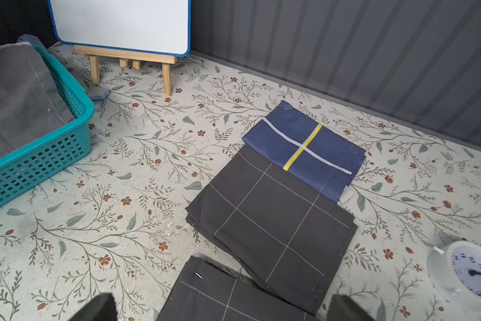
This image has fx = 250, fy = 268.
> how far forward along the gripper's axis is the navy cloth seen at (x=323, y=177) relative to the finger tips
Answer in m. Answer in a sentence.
Looking down the gripper's axis, the fingertips are behind the navy cloth seen at (x=323, y=177) by 0.342 m.
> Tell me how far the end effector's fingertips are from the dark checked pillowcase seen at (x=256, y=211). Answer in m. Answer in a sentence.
Measured from the fingertips, the dark checked pillowcase seen at (x=256, y=211) is 0.329 m away.
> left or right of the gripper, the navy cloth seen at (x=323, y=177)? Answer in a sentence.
From the hand's current position, the navy cloth seen at (x=323, y=177) is to the right.
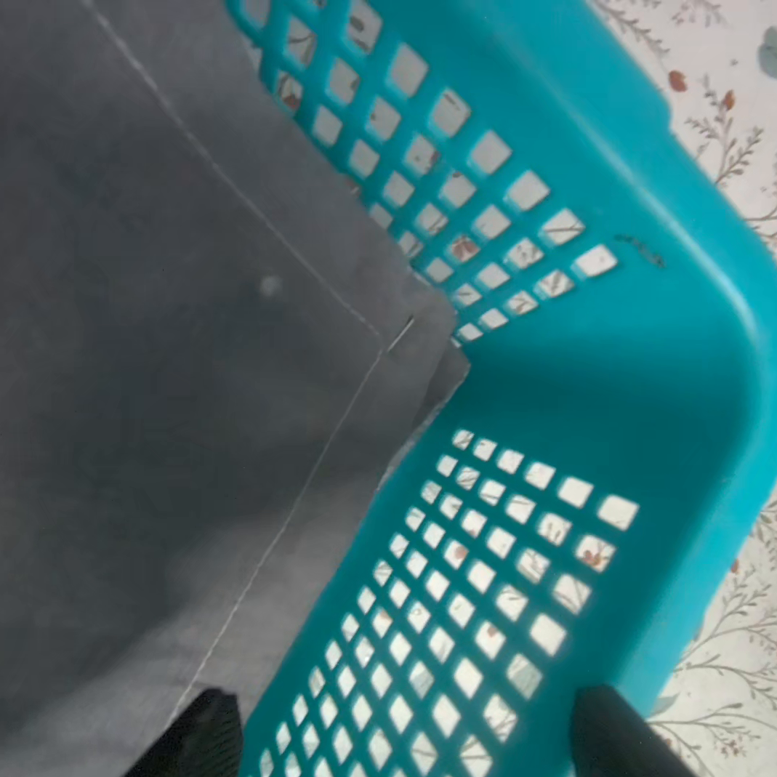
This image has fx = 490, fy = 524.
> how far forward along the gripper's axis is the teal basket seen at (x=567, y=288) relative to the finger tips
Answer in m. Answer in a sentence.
Looking down the gripper's axis, the fingertips are behind the teal basket by 0.060 m.
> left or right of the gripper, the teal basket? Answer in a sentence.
From the hand's current position, the teal basket is to the right.
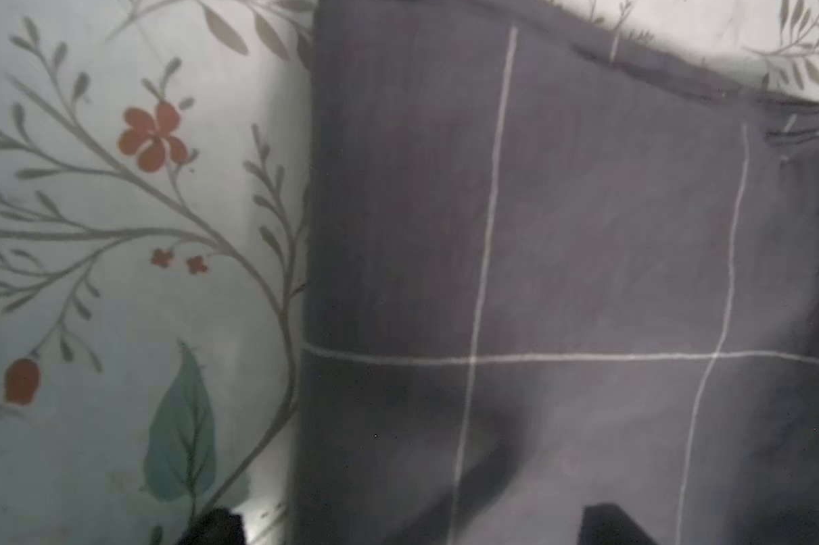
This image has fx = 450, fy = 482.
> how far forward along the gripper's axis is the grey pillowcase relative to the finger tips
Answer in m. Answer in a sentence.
Looking down the gripper's axis, the fingertips are behind the grey pillowcase by 0.048 m.
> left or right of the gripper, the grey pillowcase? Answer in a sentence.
From the hand's current position, the grey pillowcase is to the right.
